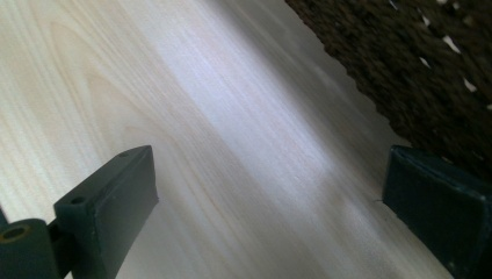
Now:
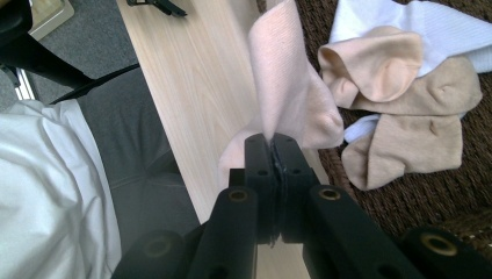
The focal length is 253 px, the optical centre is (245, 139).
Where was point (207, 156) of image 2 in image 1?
[78, 155]
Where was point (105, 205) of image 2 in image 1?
out of view
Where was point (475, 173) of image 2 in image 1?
out of view
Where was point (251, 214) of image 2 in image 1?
on the gripper
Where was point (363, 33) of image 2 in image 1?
out of view
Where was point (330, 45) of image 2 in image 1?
out of view
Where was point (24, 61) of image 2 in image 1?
out of view
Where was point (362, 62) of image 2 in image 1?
out of view
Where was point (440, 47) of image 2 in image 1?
out of view
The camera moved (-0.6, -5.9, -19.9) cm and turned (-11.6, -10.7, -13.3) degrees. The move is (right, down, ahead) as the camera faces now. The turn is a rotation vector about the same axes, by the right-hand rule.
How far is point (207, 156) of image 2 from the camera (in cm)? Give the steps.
Same point in image 1: (78, 155)
Lens distortion: small
With the camera's turn undone = (78, 155) rotated by (11.6, 10.7, 13.3) degrees = (142, 74)
Shift in y = 74 - 156 = -82 px
Pixels from centre = 74 - 139 = -65 px
Depth = (focal length * move down - pixels from centre * move ahead) / shift = (253 * (-5.9) - (-65) * (-19.9)) / (-82) = (-1492.7 - 1293.5) / (-82) = -2786.2 / (-82) = 34.0 cm
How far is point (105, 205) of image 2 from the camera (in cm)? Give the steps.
Same point in image 1: out of view, so can't triangulate
Estimated depth ≈ 43.0 cm
